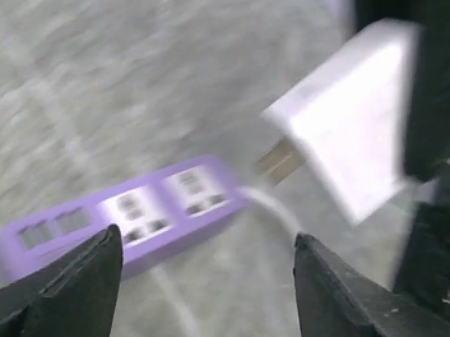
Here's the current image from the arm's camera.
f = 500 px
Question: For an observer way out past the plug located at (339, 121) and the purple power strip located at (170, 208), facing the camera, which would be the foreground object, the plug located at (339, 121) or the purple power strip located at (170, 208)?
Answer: the purple power strip

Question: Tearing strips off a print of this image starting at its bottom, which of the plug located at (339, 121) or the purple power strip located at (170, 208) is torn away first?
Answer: the purple power strip

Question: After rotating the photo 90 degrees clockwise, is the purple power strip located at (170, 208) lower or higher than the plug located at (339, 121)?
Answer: higher

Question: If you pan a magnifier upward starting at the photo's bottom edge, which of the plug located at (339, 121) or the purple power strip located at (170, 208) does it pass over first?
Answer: the purple power strip

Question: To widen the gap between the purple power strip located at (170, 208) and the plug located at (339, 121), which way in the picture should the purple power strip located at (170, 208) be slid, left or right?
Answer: left

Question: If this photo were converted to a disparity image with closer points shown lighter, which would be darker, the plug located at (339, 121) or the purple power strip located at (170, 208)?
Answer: the purple power strip

